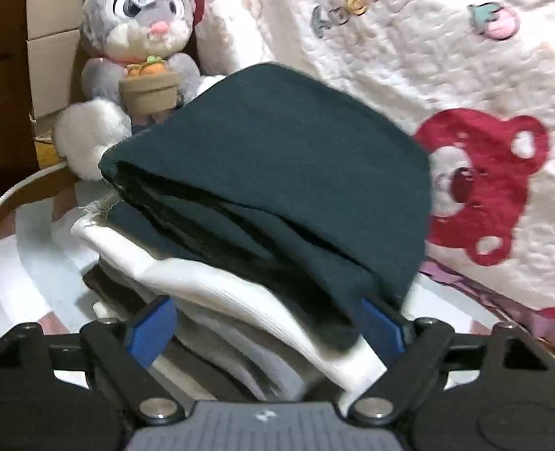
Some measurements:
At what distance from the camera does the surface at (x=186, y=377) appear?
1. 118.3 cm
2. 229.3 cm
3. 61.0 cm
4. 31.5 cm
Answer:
4.
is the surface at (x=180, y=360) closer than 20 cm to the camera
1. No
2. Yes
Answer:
1.
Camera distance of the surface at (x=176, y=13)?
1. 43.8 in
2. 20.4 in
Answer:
2.
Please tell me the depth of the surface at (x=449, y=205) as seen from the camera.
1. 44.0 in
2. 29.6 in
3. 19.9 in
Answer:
3.
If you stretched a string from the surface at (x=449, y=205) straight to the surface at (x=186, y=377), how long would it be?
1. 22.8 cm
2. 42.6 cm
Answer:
2.
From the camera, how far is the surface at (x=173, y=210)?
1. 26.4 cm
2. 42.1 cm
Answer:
1.
